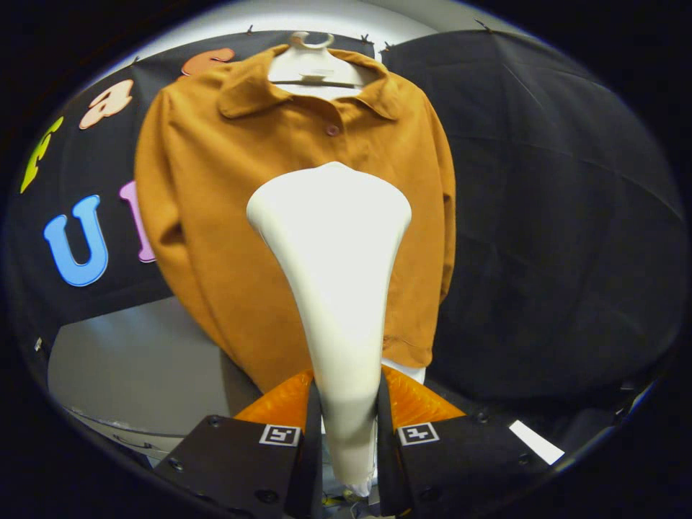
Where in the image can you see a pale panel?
[129, 367]

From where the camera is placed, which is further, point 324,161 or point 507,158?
point 507,158

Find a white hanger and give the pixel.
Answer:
[313,66]

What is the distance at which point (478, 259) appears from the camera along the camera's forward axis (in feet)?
2.180

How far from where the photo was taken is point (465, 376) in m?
0.772

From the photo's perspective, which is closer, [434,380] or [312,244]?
[312,244]

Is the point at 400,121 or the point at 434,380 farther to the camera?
the point at 434,380

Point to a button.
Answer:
(332,130)

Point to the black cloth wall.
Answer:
[554,216]

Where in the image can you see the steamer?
(334, 288)

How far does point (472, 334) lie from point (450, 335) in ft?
0.316

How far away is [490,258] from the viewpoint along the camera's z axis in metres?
0.629

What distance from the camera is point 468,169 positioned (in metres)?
0.615

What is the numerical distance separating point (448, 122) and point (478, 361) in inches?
38.92

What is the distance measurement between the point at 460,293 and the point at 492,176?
0.455m

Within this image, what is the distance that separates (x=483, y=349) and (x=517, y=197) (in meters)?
0.605

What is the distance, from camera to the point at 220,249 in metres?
0.188

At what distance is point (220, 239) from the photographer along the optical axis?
186 millimetres

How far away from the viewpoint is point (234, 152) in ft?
0.547

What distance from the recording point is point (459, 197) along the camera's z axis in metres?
0.668

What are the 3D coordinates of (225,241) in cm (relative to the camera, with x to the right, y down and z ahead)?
(-10.5, -1.9, 18.7)

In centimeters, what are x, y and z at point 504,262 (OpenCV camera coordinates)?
(47.4, 0.3, 59.5)

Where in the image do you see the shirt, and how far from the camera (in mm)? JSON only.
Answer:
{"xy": [223, 216], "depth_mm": 181}
